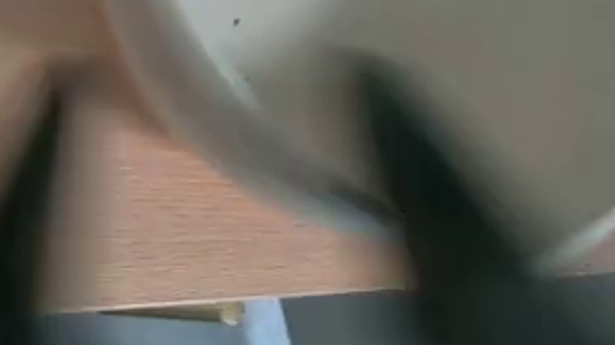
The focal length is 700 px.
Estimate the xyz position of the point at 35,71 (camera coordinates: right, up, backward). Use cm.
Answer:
(-5.6, 2.1, -13.6)

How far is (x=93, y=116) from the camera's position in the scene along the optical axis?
14.5 cm

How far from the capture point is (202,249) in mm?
155

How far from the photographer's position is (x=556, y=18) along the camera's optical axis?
22.4 cm

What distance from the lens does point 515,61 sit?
0.223 metres

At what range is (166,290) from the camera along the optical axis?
14.8cm

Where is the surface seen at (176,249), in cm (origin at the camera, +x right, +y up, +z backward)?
(-2.9, -1.7, -15.1)

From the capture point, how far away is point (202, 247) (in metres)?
0.155

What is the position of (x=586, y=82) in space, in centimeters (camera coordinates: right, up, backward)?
(7.8, 2.6, -21.7)

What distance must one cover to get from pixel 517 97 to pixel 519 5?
3.0cm

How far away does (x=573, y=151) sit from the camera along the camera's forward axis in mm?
206

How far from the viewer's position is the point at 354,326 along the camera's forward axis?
847mm

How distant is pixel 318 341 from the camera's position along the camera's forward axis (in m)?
0.900
